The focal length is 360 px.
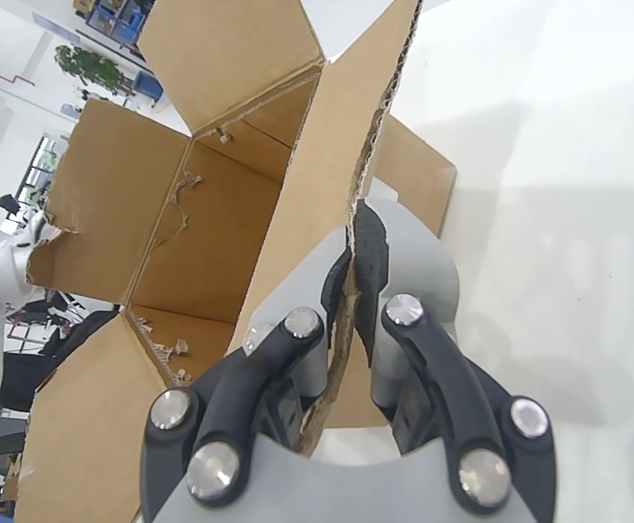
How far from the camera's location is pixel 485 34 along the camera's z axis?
0.319 m

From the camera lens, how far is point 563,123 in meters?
0.239

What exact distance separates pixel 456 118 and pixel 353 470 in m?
0.341

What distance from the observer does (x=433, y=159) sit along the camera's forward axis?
0.283 meters

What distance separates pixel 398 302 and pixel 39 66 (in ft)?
24.006

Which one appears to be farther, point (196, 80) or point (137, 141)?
point (137, 141)

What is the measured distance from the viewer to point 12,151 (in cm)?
557.2

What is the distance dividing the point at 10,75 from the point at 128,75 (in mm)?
1747

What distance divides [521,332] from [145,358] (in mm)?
302

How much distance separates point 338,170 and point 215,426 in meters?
0.113

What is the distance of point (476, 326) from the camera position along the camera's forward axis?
26.1cm

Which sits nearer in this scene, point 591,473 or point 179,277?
point 591,473

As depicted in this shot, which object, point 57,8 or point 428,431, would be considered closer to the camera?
point 428,431

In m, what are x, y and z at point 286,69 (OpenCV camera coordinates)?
(-0.026, -0.145, 0.263)

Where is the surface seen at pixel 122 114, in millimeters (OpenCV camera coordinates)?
(-244, -182, 450)

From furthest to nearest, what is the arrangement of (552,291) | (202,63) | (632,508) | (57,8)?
(57,8) → (202,63) → (552,291) → (632,508)

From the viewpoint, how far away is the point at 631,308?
18.4cm

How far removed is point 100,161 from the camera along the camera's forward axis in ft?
1.463

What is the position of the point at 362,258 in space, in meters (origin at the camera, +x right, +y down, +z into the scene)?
(0.013, -0.001, 0.112)

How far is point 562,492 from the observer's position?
0.631 feet

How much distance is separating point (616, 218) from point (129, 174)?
50.0cm

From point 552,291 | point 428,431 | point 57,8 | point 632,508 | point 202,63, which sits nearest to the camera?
point 428,431

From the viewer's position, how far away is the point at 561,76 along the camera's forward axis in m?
0.246
